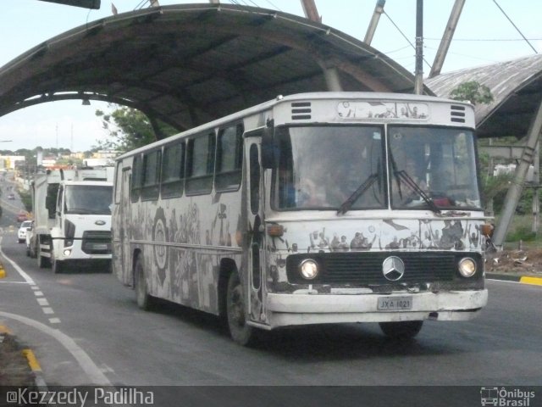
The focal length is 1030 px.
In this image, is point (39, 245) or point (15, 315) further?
point (39, 245)

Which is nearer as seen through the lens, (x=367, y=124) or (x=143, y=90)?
(x=367, y=124)

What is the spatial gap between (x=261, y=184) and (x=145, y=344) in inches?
116

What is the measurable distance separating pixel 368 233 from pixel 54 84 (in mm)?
30176

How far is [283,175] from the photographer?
10844mm

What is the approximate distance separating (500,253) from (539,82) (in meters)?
6.99

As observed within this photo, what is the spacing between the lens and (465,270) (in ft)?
36.5

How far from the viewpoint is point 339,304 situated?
10.6m

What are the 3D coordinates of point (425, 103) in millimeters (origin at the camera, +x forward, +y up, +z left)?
(11305, 1106, -1703)

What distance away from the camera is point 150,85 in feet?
133

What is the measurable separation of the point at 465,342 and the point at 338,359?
6.57ft

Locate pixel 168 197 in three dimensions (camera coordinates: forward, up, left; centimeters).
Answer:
(1565, 8, 156)

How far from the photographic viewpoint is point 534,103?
119ft

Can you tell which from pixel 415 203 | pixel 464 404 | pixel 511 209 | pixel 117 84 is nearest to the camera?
pixel 464 404

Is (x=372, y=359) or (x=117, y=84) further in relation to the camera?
(x=117, y=84)

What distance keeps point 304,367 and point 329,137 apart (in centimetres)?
244

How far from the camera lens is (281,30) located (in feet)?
95.8

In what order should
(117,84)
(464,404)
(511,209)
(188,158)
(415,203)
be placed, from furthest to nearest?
(117,84), (511,209), (188,158), (415,203), (464,404)

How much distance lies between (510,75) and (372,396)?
26.4 m

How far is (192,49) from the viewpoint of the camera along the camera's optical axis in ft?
109

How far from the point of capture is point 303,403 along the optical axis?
8.75 metres

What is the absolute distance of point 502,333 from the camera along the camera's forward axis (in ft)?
43.3

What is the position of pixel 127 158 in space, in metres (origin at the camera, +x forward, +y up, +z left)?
(19.14, 0.83, 2.68)
